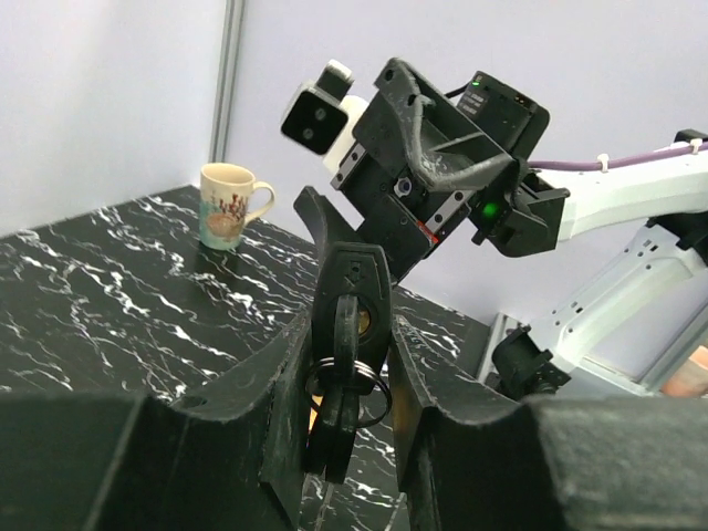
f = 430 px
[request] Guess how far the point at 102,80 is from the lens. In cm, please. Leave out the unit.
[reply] 69.6
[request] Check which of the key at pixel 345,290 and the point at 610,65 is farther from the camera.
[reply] point at 610,65
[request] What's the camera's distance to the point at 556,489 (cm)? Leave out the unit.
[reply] 3.0
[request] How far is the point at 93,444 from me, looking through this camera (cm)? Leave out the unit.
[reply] 3.2
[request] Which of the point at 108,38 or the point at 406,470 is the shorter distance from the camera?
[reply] point at 406,470
